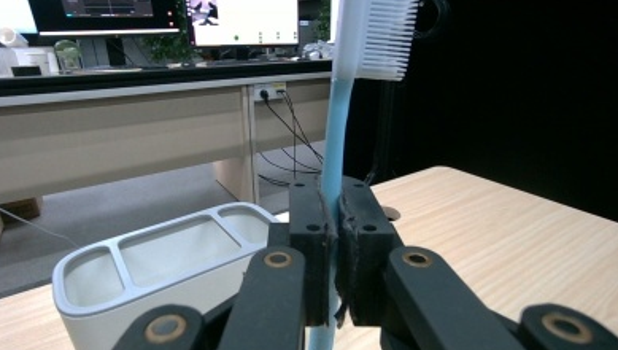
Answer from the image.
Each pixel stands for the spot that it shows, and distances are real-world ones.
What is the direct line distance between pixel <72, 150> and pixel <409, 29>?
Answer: Around 154.0 cm.
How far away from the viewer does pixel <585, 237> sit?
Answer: Around 46.5 cm.
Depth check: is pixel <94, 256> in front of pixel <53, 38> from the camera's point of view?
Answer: Yes.
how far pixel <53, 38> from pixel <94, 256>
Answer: Around 176.5 cm.
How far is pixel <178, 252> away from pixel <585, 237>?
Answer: Around 51.1 cm.
